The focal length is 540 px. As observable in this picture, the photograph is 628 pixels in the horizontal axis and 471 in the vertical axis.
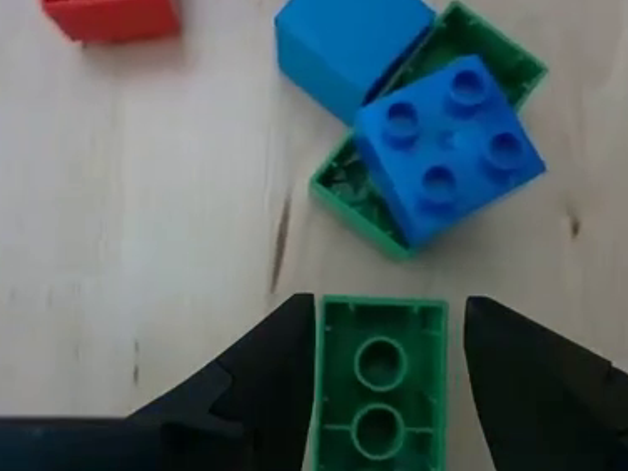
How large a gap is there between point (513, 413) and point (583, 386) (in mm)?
16

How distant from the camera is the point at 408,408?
0.13 meters

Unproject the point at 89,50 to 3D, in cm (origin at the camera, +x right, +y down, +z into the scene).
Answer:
(-6.6, -5.4, 15.9)

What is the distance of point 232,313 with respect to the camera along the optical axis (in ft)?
0.50

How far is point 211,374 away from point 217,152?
9.7 centimetres

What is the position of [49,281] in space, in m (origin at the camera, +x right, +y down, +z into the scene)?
(-0.073, 0.013, 0.151)

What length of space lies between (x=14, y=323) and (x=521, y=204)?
0.15 m

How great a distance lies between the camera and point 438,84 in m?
0.12

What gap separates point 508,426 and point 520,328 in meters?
0.01

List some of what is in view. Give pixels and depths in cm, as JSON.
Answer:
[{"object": "long green brick", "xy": [378, 405], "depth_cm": 12.9}, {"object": "blue cube", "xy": [348, 47], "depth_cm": 13.2}, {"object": "blue studded brick", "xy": [450, 146], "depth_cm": 11.7}]

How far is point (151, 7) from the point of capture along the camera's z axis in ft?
0.47

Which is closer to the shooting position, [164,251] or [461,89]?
[461,89]

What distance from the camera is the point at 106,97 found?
0.517 feet

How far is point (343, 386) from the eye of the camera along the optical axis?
0.13 m

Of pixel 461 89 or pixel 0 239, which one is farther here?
pixel 0 239

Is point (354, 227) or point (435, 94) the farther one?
point (354, 227)

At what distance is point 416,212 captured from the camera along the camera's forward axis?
11.5 centimetres

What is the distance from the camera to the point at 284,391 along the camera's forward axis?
0.07 metres
